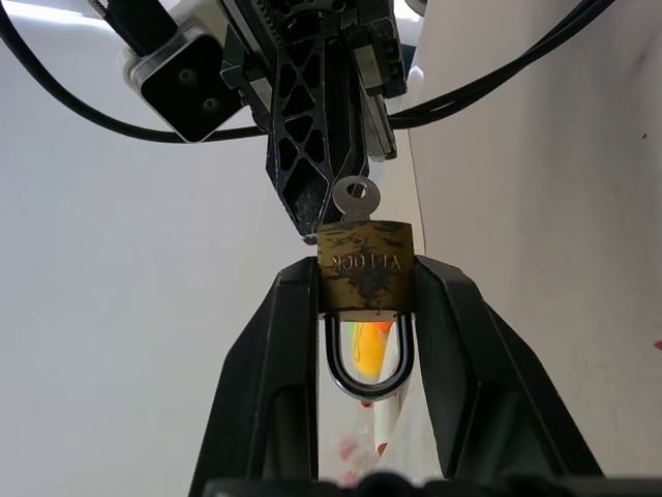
Query: I need the actual distance from the spot at [469, 411] to the spot at [316, 325], not the on-screen one. Answer in a sentence.
Result: Going straight from the spot at [469, 411] to the spot at [316, 325] covers 3 centimetres.
Query: Is there a small silver key in view?
Result: yes
Query: Locate a brass padlock and estimate the distance from the camera (centimeters).
Result: [364, 264], 9 centimetres
